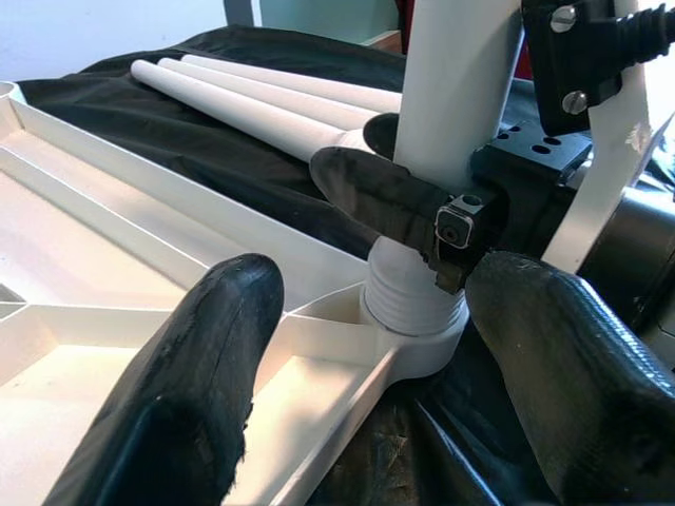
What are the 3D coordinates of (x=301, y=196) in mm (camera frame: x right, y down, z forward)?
(-30, -40, 299)

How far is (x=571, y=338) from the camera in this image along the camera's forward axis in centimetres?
6.5

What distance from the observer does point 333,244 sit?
26.3 cm

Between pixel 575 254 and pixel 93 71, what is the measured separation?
598 mm

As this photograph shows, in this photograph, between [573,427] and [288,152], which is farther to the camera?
[288,152]

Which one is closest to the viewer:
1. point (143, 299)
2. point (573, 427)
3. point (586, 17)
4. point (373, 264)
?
point (573, 427)

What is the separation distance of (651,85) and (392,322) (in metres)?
0.119

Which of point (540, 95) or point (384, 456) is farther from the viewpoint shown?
point (384, 456)

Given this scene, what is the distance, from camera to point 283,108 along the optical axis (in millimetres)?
378

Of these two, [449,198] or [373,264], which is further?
[373,264]

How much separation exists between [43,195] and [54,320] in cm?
13.8

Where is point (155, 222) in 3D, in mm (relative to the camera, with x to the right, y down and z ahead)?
(-125, -20, 280)

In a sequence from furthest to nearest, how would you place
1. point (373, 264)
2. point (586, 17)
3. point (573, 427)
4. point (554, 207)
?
1. point (373, 264)
2. point (554, 207)
3. point (586, 17)
4. point (573, 427)

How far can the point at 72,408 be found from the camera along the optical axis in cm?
18.4

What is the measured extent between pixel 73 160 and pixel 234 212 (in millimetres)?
182

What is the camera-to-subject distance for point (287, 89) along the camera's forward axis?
0.413m

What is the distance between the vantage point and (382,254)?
172 mm

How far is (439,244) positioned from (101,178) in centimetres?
29.0

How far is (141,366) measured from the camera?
6.0 cm

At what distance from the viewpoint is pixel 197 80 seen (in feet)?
1.450

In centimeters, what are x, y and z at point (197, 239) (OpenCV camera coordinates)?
(-9.3, -0.8, 26.7)

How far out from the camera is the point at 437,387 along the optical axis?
0.626 ft

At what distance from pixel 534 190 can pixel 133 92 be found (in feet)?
1.562
